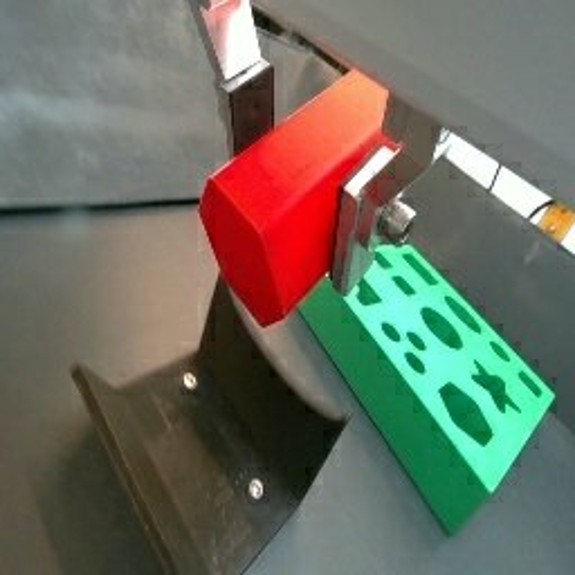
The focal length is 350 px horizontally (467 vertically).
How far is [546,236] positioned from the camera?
493mm

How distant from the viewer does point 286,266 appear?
0.115 m

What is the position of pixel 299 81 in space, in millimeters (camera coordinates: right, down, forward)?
(35, -283, 640)

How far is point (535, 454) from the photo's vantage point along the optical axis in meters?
0.408

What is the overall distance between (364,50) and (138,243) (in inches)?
12.67

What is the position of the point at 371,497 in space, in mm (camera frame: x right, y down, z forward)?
(71, 124, 274)

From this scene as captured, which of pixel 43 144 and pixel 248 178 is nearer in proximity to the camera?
pixel 248 178

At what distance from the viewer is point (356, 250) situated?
0.123m

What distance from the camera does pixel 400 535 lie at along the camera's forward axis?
0.263 m

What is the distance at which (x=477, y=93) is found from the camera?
59 millimetres

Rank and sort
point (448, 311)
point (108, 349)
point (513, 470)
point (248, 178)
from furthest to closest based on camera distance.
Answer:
point (448, 311) > point (513, 470) > point (108, 349) > point (248, 178)

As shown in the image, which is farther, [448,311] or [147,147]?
[448,311]

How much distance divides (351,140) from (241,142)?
1.75 inches

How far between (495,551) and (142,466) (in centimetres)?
28.9

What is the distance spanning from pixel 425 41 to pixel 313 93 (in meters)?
0.658

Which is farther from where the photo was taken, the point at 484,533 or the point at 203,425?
the point at 484,533

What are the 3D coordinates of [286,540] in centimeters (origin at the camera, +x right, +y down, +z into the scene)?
(0.3, 12.3, 22.5)

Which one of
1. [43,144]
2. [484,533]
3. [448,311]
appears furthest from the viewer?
[448,311]

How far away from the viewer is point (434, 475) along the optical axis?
287mm

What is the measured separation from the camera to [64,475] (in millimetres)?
196

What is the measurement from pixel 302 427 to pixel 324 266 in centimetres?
12.1

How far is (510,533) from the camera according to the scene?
0.312 meters

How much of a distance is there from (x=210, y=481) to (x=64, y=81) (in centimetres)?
31.7
